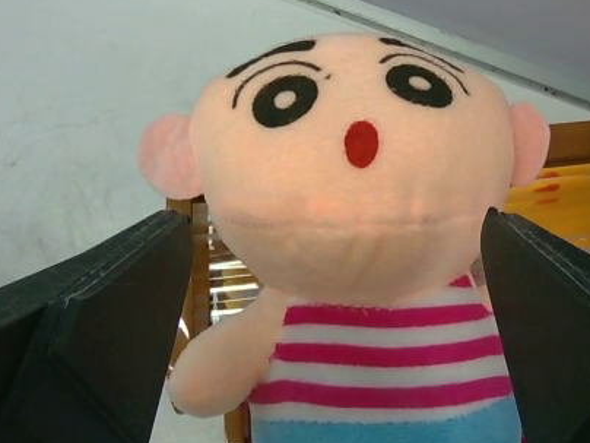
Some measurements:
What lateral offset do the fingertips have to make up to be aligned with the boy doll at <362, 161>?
About 0.4 in right, I think.

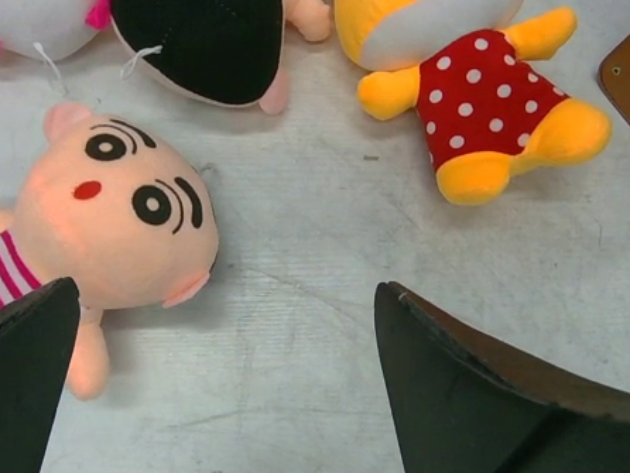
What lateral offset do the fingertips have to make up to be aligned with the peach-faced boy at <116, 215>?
About 2.4 in left, I think.

